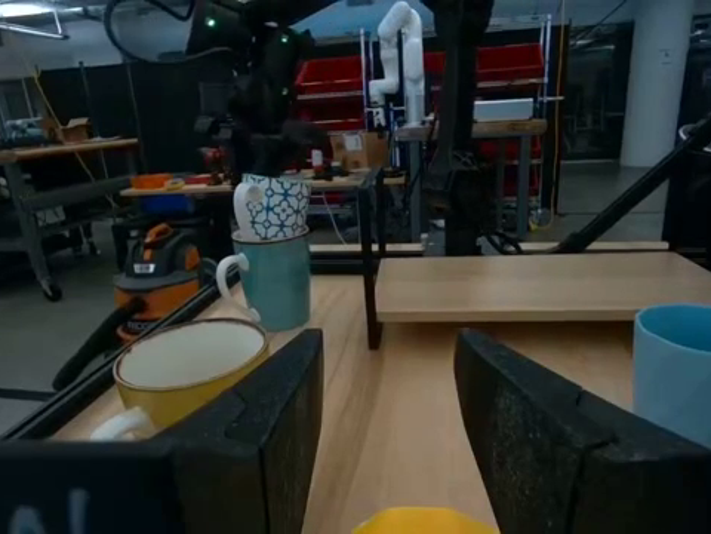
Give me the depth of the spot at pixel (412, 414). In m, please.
0.413
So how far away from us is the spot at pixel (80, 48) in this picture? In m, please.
4.891
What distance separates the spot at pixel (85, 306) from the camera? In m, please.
3.737
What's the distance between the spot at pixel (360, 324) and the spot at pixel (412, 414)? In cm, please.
19.5
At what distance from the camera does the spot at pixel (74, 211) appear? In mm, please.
4374
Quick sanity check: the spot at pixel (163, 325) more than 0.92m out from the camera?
No
